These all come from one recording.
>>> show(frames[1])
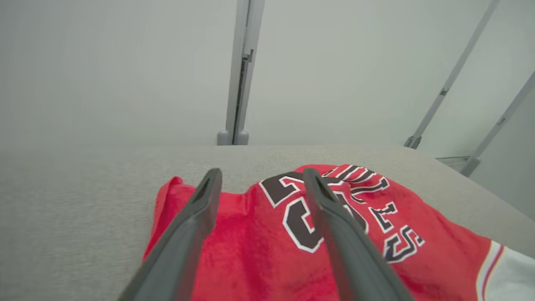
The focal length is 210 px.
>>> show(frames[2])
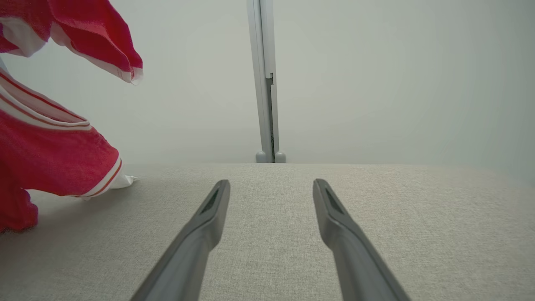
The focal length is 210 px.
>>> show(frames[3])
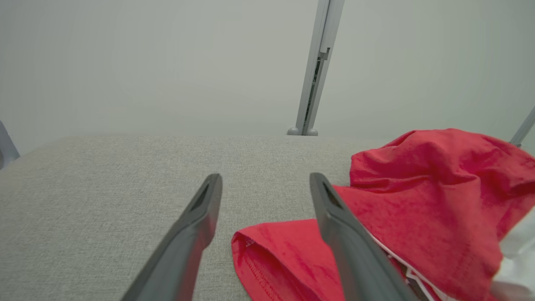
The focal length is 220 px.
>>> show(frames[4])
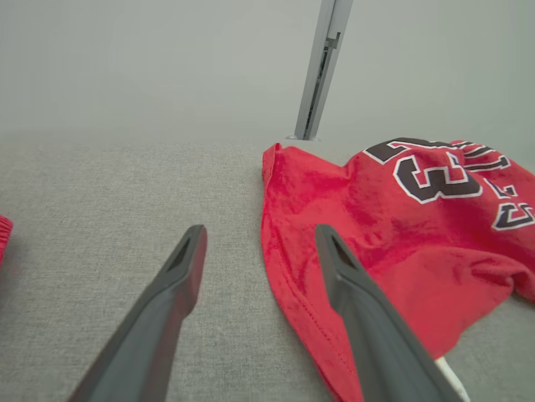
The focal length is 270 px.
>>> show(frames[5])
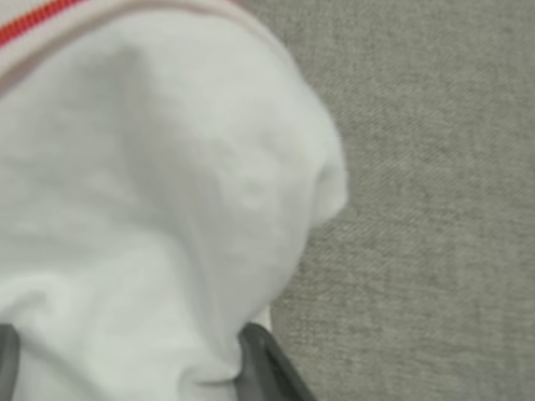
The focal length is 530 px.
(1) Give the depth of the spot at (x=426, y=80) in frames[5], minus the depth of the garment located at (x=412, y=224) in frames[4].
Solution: -0.081 meters.
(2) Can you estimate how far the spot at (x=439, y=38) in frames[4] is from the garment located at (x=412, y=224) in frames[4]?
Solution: ~0.687 meters.
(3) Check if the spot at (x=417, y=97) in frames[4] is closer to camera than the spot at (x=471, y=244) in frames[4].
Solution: Nope.
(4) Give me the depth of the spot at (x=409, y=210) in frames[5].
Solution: ~0.121 meters.
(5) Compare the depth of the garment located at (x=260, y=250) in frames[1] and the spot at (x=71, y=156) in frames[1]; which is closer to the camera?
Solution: The garment located at (x=260, y=250) in frames[1].
